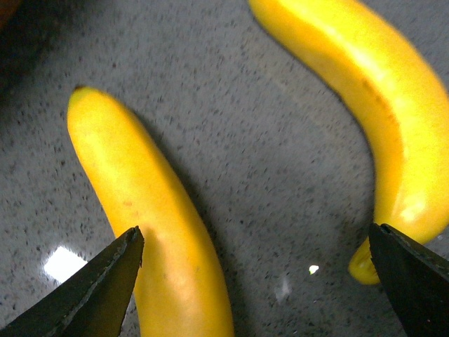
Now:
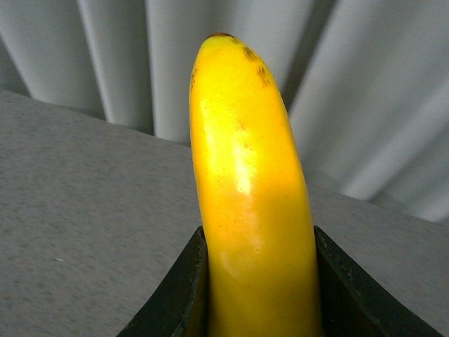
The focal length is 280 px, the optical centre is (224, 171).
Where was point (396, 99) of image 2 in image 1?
out of view
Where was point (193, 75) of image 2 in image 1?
moved
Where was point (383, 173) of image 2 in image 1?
out of view
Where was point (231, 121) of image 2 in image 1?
moved
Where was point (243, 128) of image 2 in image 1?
moved
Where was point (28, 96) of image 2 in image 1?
out of view
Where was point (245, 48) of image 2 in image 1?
moved
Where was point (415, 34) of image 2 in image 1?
out of view
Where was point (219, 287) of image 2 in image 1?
moved
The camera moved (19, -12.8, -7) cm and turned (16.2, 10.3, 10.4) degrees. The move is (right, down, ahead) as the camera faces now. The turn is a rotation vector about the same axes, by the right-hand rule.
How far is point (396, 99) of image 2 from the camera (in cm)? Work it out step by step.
Same point in image 1: out of view, so can't triangulate
Depth by eye: about 29.5 cm
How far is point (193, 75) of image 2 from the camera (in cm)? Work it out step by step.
Same point in image 1: it moved, so can't triangulate
Depth by eye: about 9.9 cm
